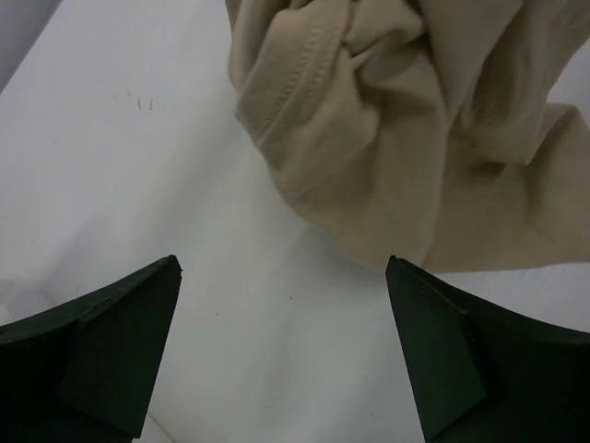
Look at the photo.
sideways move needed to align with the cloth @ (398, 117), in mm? Should be 51mm to the right.
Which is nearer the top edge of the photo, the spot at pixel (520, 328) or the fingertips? The fingertips are closer to the top edge than the spot at pixel (520, 328).
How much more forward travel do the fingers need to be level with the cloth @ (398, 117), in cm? 5.3cm forward.
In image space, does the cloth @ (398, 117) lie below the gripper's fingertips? No.
